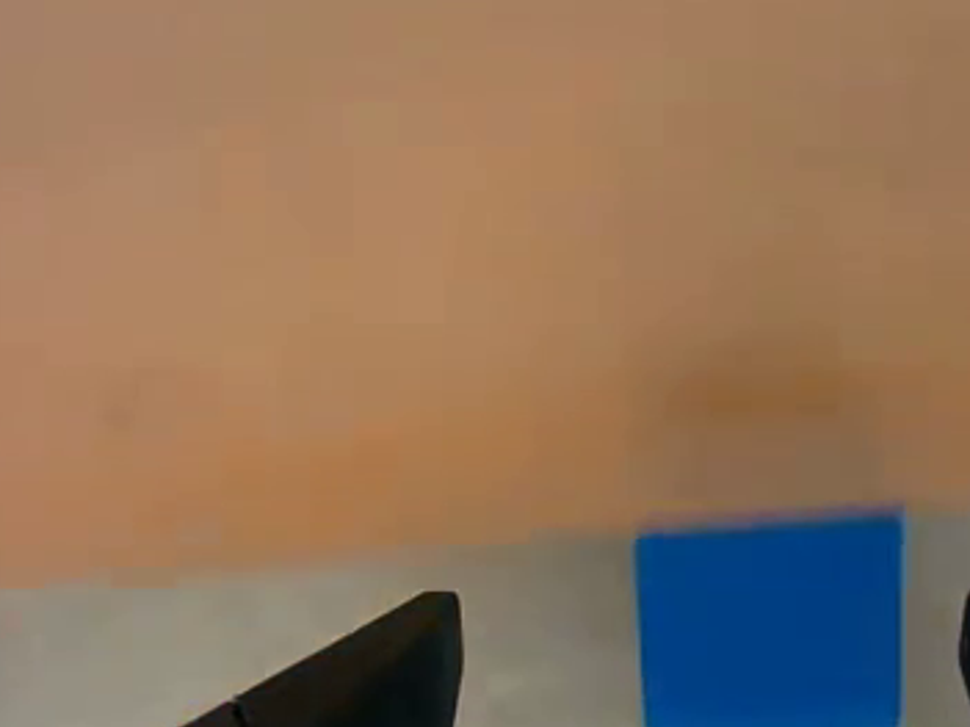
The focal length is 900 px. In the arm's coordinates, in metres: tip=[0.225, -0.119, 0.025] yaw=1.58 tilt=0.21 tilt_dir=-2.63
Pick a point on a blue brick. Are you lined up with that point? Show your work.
Blue brick: pixel (772, 670)
Spot straight below the gripper: (710, 612)
Error right in the picture ~ 0.008 m
Error up in the picture ~ -0.008 m
Picture right, in the arm's axes = (cos(yaw), sin(yaw)) = (cos(1.58), sin(1.58)) = (-0.009, 1.000)
Picture up, in the arm's axes = (-sin(yaw), cos(yaw)) = (-1.000, -0.009)
Move = error right * picture right + error up * picture up = 0.008 * (-0.009, 1.000) + (-0.008) * (-1.000, -0.009) = (0.008, 0.008) m
Target = tip + move = (0.225, -0.119) + (0.008, 0.008) = (0.233, -0.111) m
Length of the move = sqrt(0.008**2 + 0.008**2) = 0.011 m
Lined up (within 0.02 m)? 0.011 < 0.02, so yes
